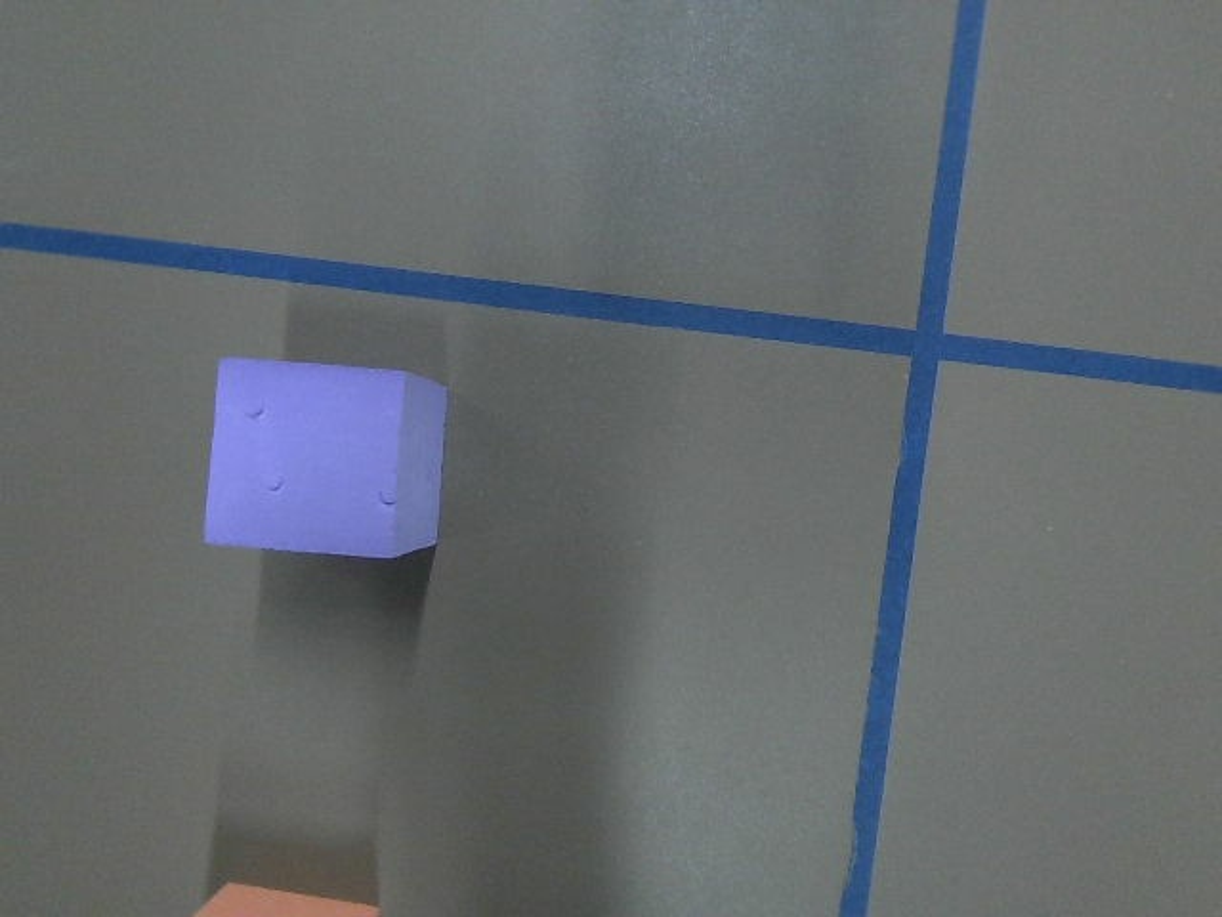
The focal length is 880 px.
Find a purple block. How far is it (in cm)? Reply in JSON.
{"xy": [325, 449], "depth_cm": 28.1}
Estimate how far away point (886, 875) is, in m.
0.332
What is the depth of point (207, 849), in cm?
34.3
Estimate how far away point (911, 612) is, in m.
0.332
